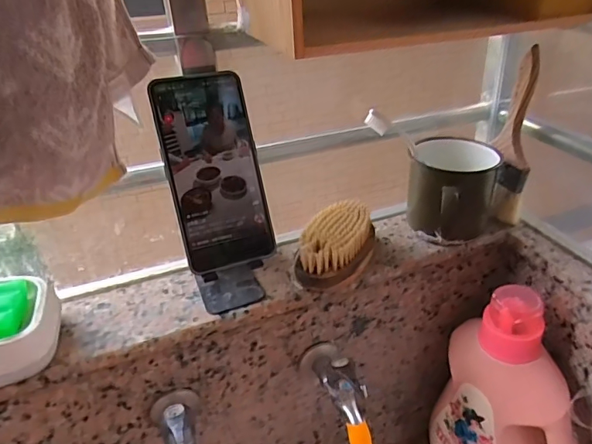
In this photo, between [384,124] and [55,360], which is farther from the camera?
[384,124]

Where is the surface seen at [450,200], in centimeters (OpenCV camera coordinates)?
(15.2, -2.1, 45.7)

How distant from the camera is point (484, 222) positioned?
0.510 meters

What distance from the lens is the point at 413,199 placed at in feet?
1.710

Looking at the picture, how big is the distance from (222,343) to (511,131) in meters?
0.379

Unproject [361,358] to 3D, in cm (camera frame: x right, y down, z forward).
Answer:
(7.6, 15.8, 54.7)

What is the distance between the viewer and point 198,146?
40.8 centimetres

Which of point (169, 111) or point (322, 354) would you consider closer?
point (169, 111)

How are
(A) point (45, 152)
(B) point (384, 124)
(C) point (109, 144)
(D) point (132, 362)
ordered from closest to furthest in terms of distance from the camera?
(A) point (45, 152)
(C) point (109, 144)
(D) point (132, 362)
(B) point (384, 124)

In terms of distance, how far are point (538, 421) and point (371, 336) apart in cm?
18.9

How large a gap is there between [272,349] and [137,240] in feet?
0.554

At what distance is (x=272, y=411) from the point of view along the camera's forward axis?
52.8 cm

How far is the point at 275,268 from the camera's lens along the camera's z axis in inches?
19.23

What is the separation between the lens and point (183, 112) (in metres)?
0.403

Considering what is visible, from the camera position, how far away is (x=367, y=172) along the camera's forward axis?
0.888 metres

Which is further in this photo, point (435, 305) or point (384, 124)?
point (435, 305)

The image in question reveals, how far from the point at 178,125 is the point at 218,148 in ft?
0.121

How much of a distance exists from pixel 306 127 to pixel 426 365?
1.408 feet

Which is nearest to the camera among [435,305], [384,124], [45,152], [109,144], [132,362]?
[45,152]

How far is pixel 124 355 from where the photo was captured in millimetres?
408

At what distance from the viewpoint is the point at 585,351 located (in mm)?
471

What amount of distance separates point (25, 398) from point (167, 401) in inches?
4.60

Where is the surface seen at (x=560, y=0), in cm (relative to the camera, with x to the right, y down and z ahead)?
(21.8, -18.3, 37.7)
